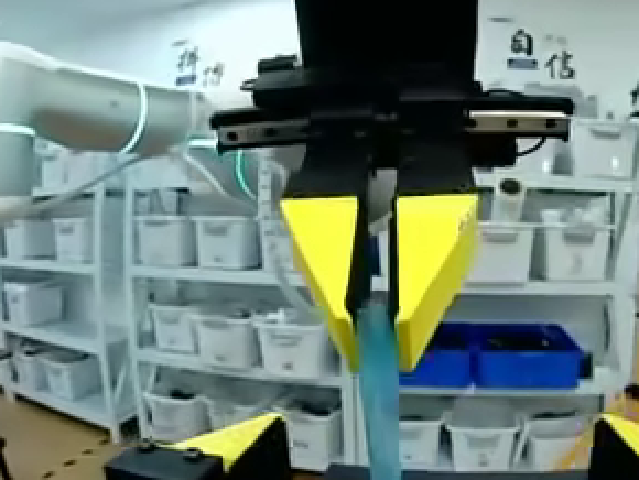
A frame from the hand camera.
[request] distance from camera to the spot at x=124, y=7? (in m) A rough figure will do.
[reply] That's 2.82 meters.
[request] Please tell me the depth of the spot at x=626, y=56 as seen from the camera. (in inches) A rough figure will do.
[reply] The camera is 77 inches from the spot at x=626, y=56.
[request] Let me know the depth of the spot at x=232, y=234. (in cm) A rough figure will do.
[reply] 208 centimeters from the camera.
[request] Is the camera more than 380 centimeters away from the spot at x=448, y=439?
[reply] no
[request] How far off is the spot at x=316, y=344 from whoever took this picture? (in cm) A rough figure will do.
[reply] Maybe 182 centimeters.
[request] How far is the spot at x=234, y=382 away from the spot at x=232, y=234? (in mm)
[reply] ~774 millimeters
